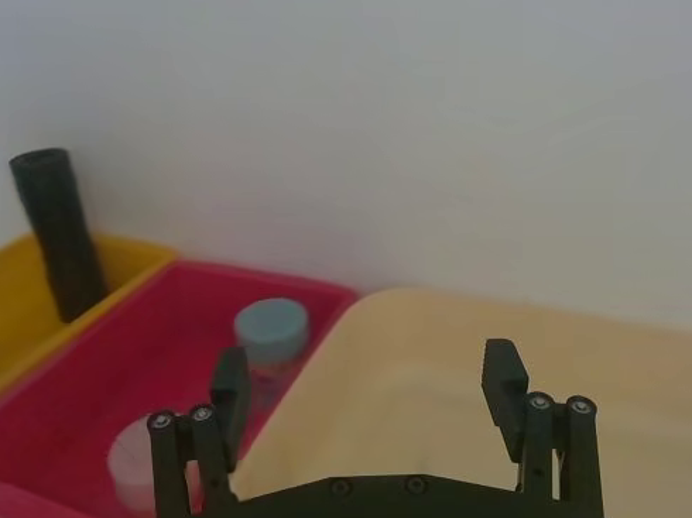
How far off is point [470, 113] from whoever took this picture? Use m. 0.350 meters.
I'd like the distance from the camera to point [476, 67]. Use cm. 33.5 centimeters.
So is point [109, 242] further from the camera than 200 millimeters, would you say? Yes.
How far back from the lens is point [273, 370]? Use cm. 37.3 centimeters.
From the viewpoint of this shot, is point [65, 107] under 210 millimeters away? No.
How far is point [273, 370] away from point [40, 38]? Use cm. 34.6 centimeters.
